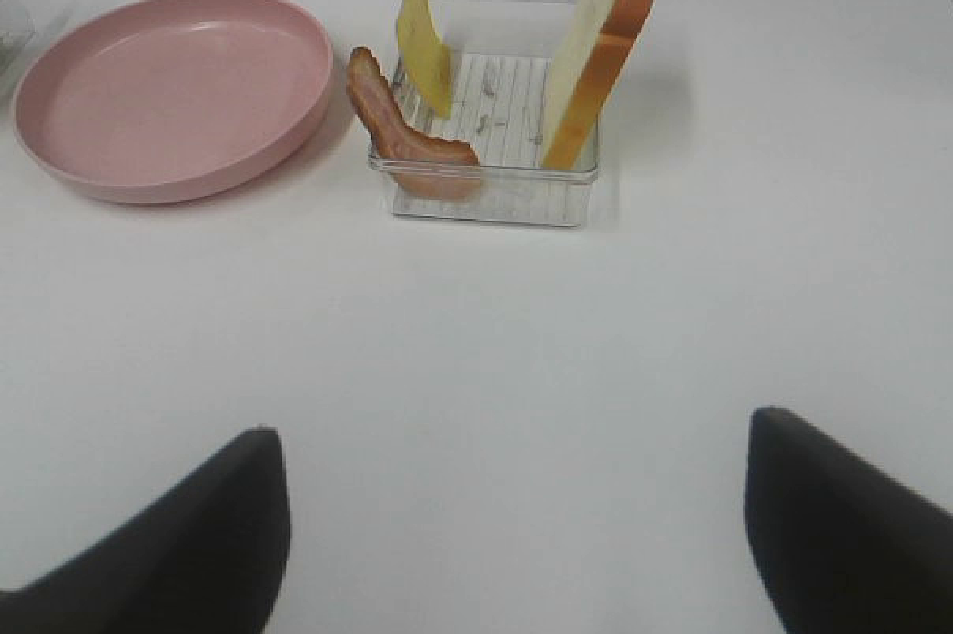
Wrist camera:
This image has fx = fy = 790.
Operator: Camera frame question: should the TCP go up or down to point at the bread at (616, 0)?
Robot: The gripper should go up.
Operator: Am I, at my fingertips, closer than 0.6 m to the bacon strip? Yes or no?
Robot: yes
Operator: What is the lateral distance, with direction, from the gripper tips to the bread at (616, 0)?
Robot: About 0.07 m right, I think.
